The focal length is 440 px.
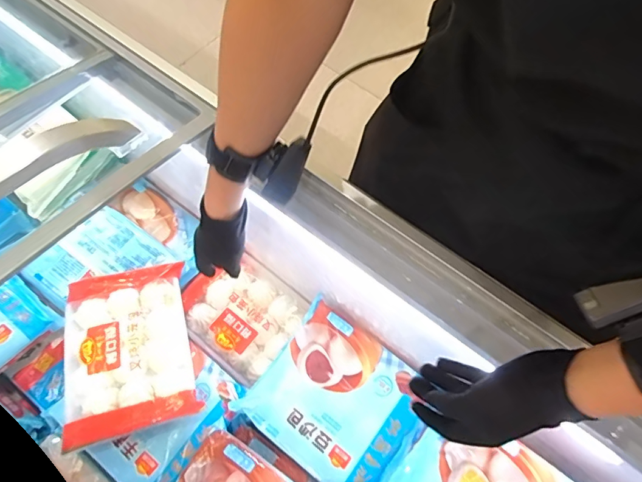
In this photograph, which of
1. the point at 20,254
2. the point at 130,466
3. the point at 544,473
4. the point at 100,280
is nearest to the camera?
the point at 20,254

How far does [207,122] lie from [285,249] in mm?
210

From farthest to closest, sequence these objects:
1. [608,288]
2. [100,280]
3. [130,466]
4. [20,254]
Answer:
[100,280] → [130,466] → [20,254] → [608,288]

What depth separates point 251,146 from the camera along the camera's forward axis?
0.413 metres

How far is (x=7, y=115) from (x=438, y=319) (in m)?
0.552

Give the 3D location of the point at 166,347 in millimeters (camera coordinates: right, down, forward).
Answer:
(-224, 153, 633)

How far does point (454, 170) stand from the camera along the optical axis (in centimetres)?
45.2

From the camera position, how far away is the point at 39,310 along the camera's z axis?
0.673 m

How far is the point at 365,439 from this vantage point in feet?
1.943

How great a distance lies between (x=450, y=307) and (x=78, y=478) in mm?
592

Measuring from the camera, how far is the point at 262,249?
2.222 feet

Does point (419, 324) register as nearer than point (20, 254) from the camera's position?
No

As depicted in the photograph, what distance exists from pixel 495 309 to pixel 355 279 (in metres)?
0.190

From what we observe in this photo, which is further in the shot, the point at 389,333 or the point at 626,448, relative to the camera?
the point at 389,333

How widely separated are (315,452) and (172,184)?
482 millimetres

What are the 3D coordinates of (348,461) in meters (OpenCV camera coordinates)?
(0.037, 0.293, 0.583)

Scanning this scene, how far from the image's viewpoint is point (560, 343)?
0.431 meters

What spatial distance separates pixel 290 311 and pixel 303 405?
0.568ft

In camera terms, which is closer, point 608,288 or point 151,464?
point 608,288

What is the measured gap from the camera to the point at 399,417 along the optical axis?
0.603 m

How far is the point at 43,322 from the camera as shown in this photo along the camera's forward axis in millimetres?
663

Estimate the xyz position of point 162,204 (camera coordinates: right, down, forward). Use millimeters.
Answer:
(-296, -67, 816)

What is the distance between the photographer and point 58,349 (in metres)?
0.692
